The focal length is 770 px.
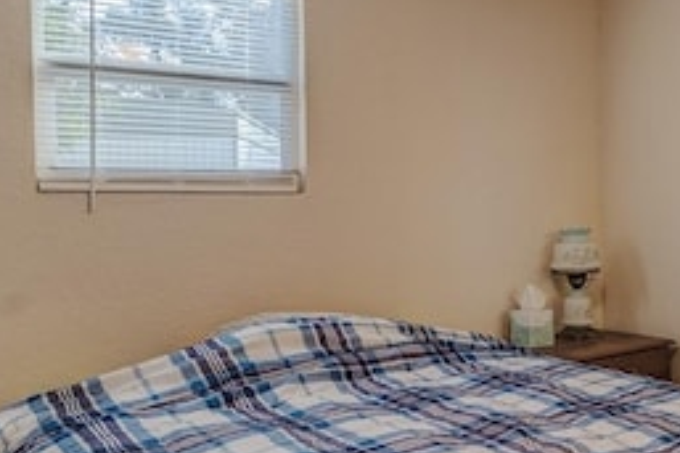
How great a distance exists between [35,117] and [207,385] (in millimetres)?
981

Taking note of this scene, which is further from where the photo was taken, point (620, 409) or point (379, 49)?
point (379, 49)

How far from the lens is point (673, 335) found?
321 cm

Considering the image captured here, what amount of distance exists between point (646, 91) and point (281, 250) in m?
1.80

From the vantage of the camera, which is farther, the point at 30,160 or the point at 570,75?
the point at 570,75

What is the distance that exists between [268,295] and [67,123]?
2.87 ft

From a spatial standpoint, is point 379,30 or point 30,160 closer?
point 30,160

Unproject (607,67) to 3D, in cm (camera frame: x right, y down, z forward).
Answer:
(130, -77, 353)

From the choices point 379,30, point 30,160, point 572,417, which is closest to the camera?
point 572,417

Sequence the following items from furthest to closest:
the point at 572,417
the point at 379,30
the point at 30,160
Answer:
the point at 379,30 > the point at 30,160 > the point at 572,417

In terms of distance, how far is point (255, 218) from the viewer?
2.84 metres

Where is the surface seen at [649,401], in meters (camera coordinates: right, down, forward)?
(0.88, 0.50, 2.07)

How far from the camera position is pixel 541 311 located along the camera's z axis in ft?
10.5

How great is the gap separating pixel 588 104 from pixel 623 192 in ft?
1.52

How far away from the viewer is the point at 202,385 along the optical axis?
2336 mm

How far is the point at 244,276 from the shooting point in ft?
9.27

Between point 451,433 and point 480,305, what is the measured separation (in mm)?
1476

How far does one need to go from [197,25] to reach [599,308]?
222 centimetres

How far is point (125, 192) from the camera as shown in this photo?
2.63 metres

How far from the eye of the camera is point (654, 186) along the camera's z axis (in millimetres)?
3285

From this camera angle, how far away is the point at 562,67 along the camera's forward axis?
138 inches

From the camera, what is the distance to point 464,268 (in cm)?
326

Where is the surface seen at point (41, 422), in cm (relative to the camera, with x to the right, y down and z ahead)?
(-74, 50, 212)
